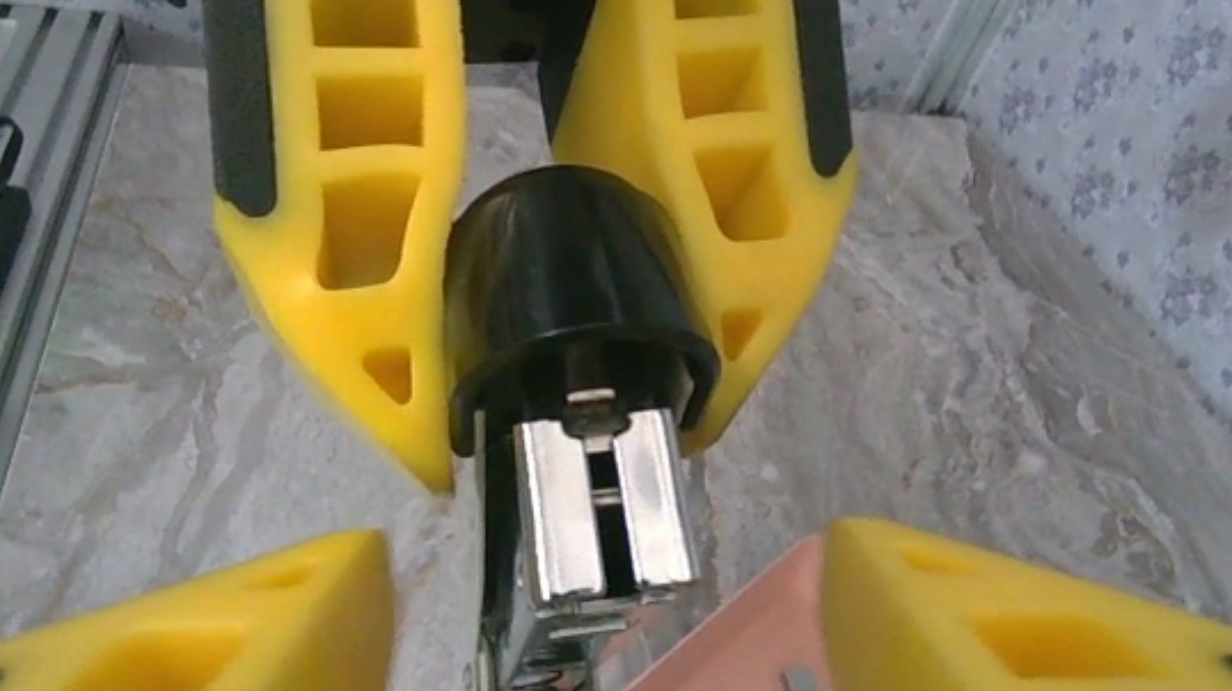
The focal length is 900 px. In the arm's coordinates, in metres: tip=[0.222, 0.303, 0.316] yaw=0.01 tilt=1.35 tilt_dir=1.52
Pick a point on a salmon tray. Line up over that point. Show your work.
Salmon tray: pixel (699, 676)
Where the gripper would land: (608, 568)
Gap right in the picture ~ 0.114 m
Gap up in the picture ~ 0.130 m (as if seen from straight overhead; perspective puts the point's pixel below the landing spot)
Picture right, in the arm's axes = (cos(yaw), sin(yaw)) = (cos(0.01), sin(0.01)) = (1.000, 0.010)
Picture up, in the arm's axes = (-sin(yaw), cos(yaw)) = (-0.010, 1.000)
Move = gap right * picture right + gap up * picture up = 0.114 * (1.000, 0.010) + 0.130 * (-0.010, 1.000) = (0.113, 0.131) m
Target = tip + move = (0.222, 0.303) + (0.113, 0.131) = (0.335, 0.434) m
Distance to move = sqrt(0.113**2 + 0.131**2) = 0.173 m
Lined up already (within 0.02 m)? 0.173 >= 0.02, so no
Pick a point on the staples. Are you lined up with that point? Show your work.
Staples: pixel (804, 689)
Where the gripper would land: (608, 568)
Gap right in the picture ~ 0.161 m
Gap up in the picture ~ 0.126 m (as if seen from straight overhead; perspective puts the point's pixel below the landing spot)
Picture right, in the arm's axes = (cos(yaw), sin(yaw)) = (cos(0.01), sin(0.01)) = (1.000, 0.010)
Picture up, in the arm's axes = (-sin(yaw), cos(yaw)) = (-0.010, 1.000)
Move = gap right * picture right + gap up * picture up = 0.161 * (1.000, 0.010) + 0.126 * (-0.010, 1.000) = (0.160, 0.128) m
Target = tip + move = (0.222, 0.303) + (0.160, 0.128) = (0.382, 0.431) m
Distance to move = sqrt(0.160**2 + 0.128**2) = 0.205 m
Lined up (within 0.02 m)? 0.205 >= 0.02, so no
